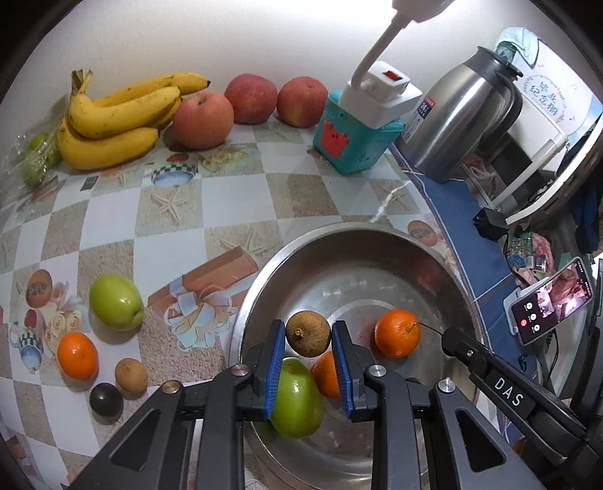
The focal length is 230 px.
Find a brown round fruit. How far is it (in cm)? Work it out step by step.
Pixel: (306, 330)
Opposite edges: (308, 310), (308, 357)
Size in pixels = 357 - 310 = 47 px
True size ≈ 2.5 cm
Distance from the camera = focal length · true size / size in pixels = 230 · 2.5 / 47 = 12.2 cm
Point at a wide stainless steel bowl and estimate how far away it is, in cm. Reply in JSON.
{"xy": [350, 273], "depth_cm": 20.6}
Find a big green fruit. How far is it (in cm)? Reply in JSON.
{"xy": [296, 417], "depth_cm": 11.8}
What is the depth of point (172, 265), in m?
0.165
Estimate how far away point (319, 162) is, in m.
0.266
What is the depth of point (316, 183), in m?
0.247
